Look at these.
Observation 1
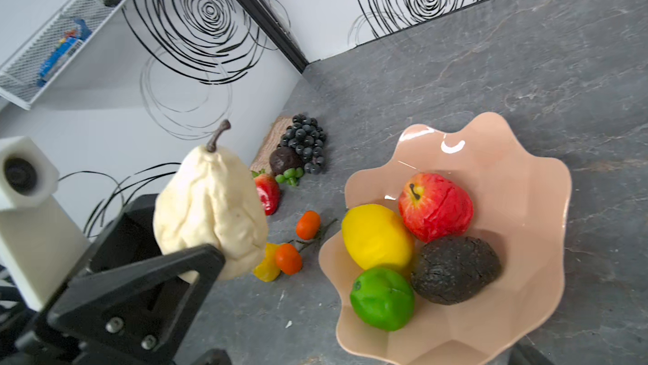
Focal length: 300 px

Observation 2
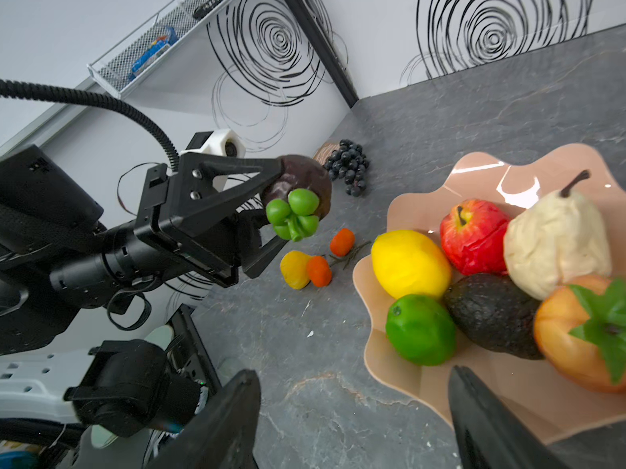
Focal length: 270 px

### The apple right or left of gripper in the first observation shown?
right

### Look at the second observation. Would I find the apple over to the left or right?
right

